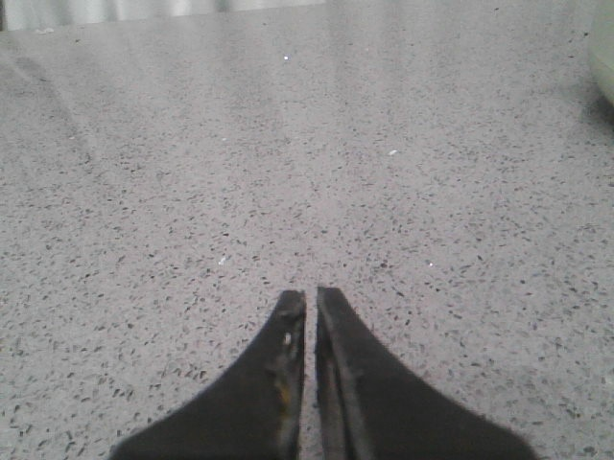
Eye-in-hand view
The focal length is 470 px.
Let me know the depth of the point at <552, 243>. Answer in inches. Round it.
The point at <552, 243> sits 8 in from the camera.

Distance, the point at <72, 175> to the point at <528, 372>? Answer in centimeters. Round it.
The estimated distance from the point at <528, 372> to the point at <72, 175> is 27 cm.

